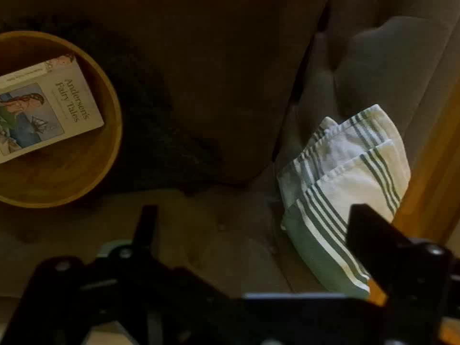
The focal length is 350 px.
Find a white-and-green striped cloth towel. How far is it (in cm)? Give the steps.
Location: (348, 170)
Edge pixels: (310, 268), (367, 108)
Size in pixels = sqrt((367 - 310)^2 + (268 - 108)^2) = 170 px
True size: about 33.3 cm
Depth = focal length * true size / size in pixels = 350 * 33.3 / 170 = 68.6 cm
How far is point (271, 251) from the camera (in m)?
0.78
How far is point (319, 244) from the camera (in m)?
0.68
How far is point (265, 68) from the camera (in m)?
0.78
